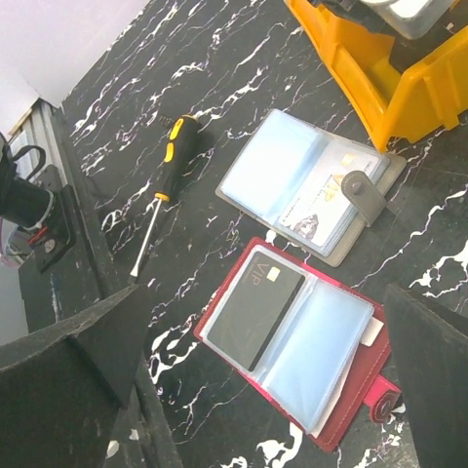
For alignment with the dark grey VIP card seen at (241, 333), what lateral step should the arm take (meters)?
left by 0.016 m
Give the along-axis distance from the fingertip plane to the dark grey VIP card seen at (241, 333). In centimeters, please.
7.8 cm
